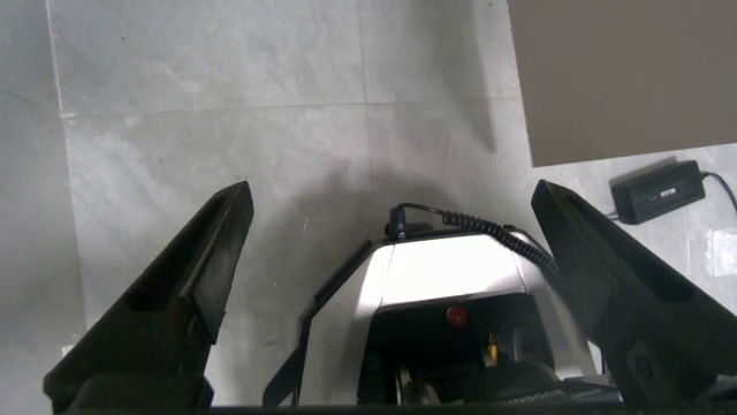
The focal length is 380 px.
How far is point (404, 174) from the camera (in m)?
0.80
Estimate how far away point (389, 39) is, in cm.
78.7
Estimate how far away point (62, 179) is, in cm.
66.6
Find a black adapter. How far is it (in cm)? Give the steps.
Pixel: (666, 188)
Opposite edges: (617, 207), (702, 176)
Span in the image = √((702 - 617)² + (207 - 176)²) = 90 px
Physical span ≈ 20.9 cm
Distance = focal length × physical span / span in the image = 380 × 20.9 / 90 = 88.2 cm
